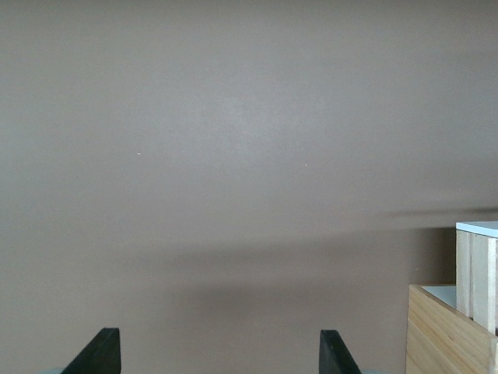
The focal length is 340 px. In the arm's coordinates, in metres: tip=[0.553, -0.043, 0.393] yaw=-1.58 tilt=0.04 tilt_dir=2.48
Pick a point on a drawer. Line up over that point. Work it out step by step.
Drawer: pixel (487, 275)
Going straight down, the gripper lands at: (242, 216)
Error right in the image: about 0.291 m
Error up in the image: about -0.048 m
Image right, in the arm's axes = (cos(yaw), sin(yaw)) = (cos(-1.58), sin(-1.58)) = (-0.009, -1.000)
Image up, in the arm's axes = (-sin(yaw), cos(yaw)) = (1.000, -0.009)
Move = error right * image right + error up * image up = 0.291 * (-0.009, -1.000) + (-0.048) * (1.000, -0.009) = (-0.051, -0.291) m
Target = tip + move = (0.553, -0.043) + (-0.051, -0.291) = (0.502, -0.334) m
Length of the move = sqrt((-0.051)^2 + (-0.291)^2) = 0.295 m
Lined up already (within 0.02 m)? 0.295 >= 0.02, so no
